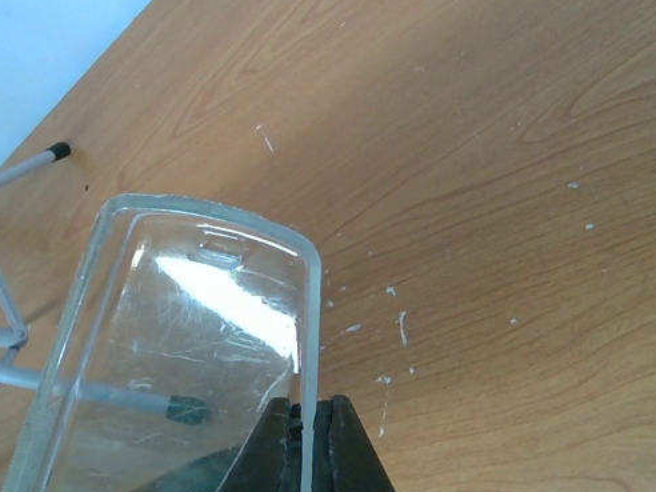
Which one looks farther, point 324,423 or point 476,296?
point 476,296

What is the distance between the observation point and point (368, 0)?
38.1 cm

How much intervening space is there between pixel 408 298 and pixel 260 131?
0.193 metres

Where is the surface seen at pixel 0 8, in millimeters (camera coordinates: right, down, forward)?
(-361, -262, 549)

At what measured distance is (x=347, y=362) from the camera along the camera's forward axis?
0.328 meters

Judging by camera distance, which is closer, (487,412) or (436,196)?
(487,412)

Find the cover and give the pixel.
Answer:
[170,348]

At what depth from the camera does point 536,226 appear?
27.8 cm

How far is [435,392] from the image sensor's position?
0.291 m

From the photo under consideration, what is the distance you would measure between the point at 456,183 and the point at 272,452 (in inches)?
10.29

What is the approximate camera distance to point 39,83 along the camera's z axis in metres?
0.651

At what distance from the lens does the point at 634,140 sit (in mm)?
259

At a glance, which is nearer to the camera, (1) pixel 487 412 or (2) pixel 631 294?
(2) pixel 631 294

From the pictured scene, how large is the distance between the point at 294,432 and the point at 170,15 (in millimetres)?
564

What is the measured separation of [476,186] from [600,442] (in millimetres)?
143

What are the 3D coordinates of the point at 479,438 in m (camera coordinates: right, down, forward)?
(0.078, 0.099, 0.272)

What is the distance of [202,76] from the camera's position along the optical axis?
0.487m

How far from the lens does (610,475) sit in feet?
0.775
